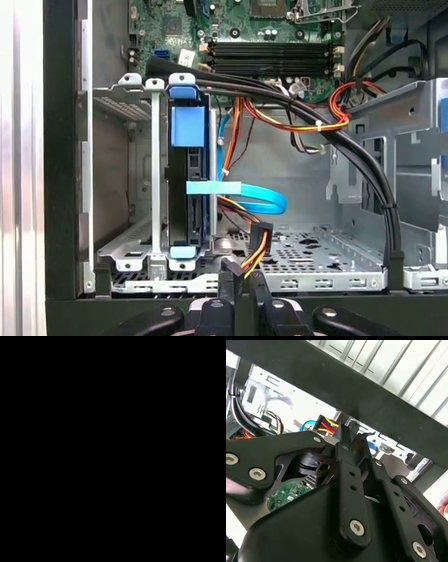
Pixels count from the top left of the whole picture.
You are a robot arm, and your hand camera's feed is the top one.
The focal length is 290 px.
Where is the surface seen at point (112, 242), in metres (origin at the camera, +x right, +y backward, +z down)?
(-0.087, -0.226, 0.058)

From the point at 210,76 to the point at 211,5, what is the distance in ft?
0.376

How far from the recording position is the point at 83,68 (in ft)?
0.597

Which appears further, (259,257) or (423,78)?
(423,78)

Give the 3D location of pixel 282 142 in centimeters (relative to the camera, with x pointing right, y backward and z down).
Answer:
(7.2, -35.6, -3.1)

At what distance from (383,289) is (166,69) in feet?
0.799

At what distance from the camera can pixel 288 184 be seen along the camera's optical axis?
1.164 ft

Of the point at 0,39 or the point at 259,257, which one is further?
the point at 0,39

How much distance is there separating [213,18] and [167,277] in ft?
0.925

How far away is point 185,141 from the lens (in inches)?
7.60

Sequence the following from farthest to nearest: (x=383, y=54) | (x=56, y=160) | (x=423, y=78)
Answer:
1. (x=423, y=78)
2. (x=383, y=54)
3. (x=56, y=160)

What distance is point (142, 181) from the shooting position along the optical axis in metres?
0.345

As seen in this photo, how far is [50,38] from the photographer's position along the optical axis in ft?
0.573

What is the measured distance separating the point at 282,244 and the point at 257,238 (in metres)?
0.103

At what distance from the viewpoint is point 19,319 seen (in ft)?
1.146

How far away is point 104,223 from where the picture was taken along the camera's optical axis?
248mm

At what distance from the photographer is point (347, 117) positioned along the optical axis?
0.272 metres

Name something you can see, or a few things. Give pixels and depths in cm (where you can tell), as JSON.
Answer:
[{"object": "cables", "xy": [298, 113]}, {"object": "metal drive cage", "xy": [136, 246], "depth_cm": 22.2}]
